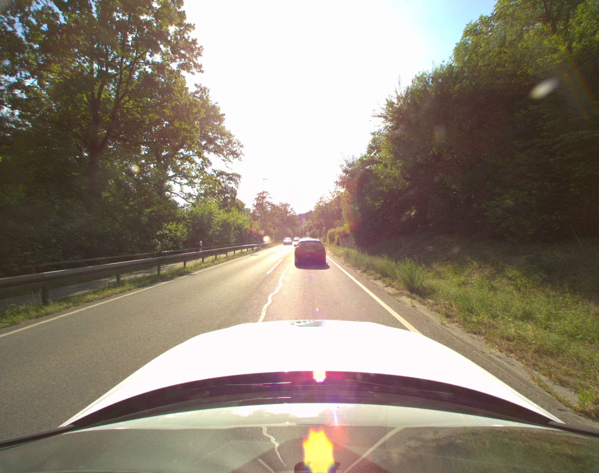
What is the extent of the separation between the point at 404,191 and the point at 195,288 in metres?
10.4

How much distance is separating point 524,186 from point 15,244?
615 inches

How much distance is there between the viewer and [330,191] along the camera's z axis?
5976 centimetres

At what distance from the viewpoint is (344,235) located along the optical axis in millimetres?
27744

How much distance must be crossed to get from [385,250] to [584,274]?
30.8 ft

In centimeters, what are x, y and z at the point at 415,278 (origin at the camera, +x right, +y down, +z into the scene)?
(324, 125, 650)

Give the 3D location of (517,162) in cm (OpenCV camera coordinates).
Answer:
(578, -195, 607)

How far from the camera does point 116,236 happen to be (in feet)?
35.9

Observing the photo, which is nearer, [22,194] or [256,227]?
[22,194]

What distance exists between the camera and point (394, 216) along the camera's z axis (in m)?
15.2

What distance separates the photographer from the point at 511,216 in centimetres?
635

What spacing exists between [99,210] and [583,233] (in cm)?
1924

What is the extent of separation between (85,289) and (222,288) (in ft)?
14.5

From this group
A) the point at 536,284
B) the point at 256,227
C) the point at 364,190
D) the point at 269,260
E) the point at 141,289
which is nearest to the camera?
the point at 536,284

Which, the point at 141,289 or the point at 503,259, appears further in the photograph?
the point at 141,289

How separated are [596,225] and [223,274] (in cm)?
1101

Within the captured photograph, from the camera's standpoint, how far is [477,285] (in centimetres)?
571

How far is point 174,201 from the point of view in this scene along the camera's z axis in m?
15.4

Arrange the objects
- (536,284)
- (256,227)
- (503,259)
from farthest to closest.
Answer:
(256,227), (503,259), (536,284)

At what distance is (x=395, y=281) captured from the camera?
725 centimetres

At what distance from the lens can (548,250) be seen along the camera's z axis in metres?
5.41

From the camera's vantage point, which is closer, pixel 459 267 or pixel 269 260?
pixel 459 267

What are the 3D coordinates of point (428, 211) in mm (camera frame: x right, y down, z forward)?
(5816, -1071, 10447)
